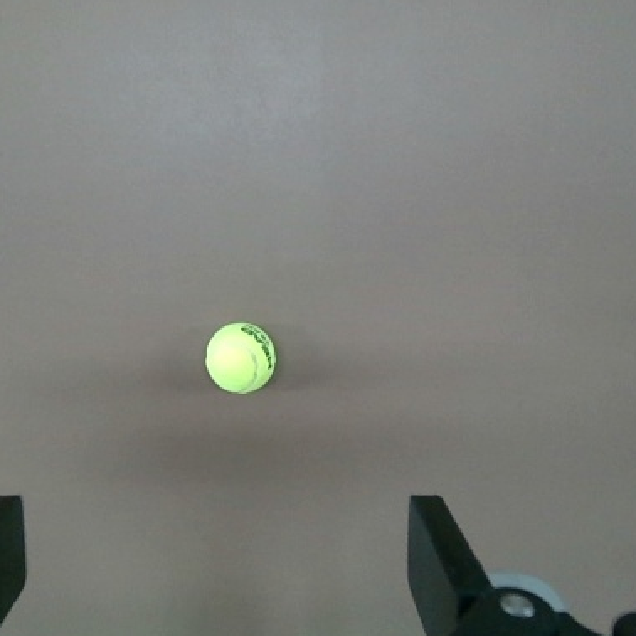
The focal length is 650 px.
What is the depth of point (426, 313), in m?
0.649
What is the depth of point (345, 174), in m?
0.637
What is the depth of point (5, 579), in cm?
13.9
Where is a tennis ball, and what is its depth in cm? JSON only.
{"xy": [239, 355], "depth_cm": 60.1}
